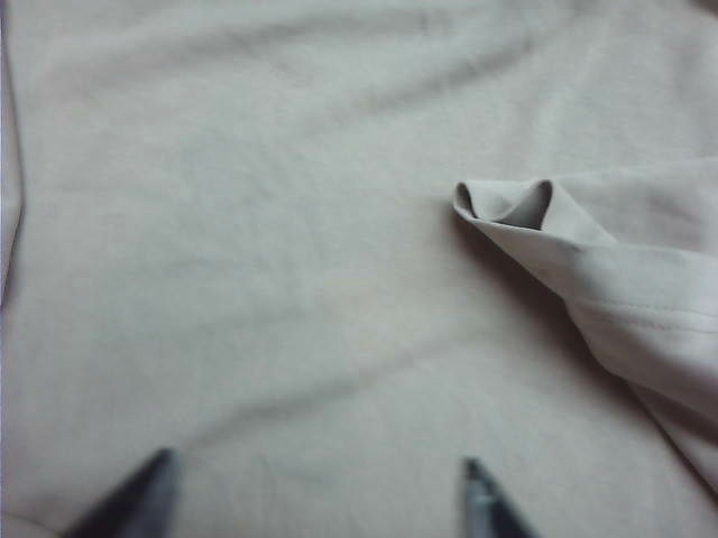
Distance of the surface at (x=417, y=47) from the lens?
Roughly 9 in.
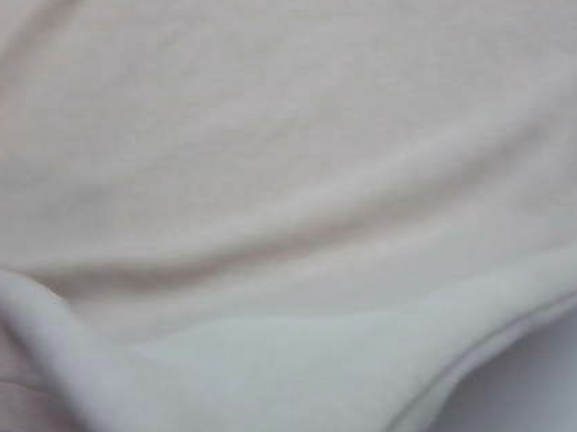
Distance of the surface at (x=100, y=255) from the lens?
Roughly 12 in.
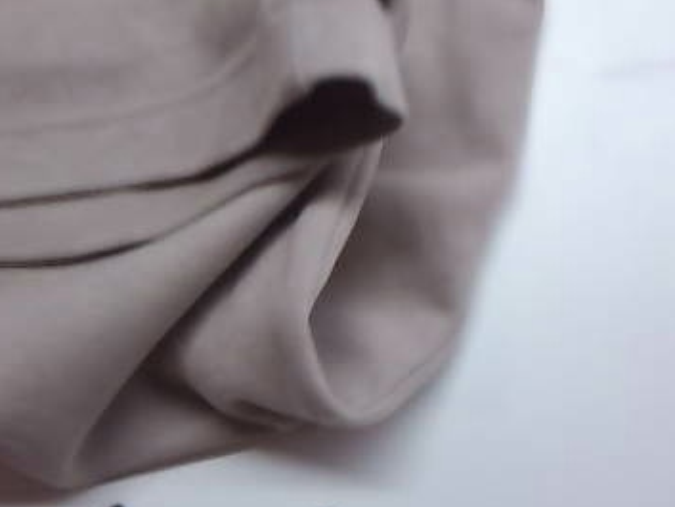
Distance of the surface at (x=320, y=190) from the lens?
Roughly 8 in.
